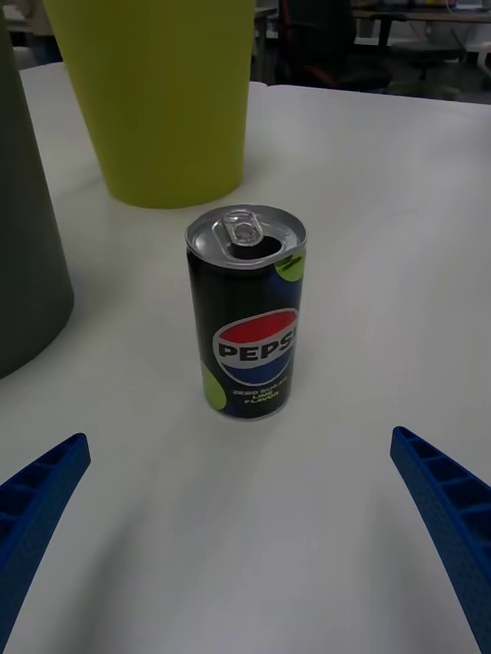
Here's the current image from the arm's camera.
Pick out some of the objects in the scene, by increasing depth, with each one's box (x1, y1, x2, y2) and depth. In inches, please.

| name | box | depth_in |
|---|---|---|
| black Pepsi can | [186, 205, 306, 419] | 6.2 |
| dark gray container | [0, 10, 74, 378] | 9.9 |
| yellow-green bucket | [45, 0, 254, 207] | 13.2 |
| black office chair | [276, 0, 392, 91] | 93.9 |
| black office chair | [371, 12, 466, 96] | 134.7 |

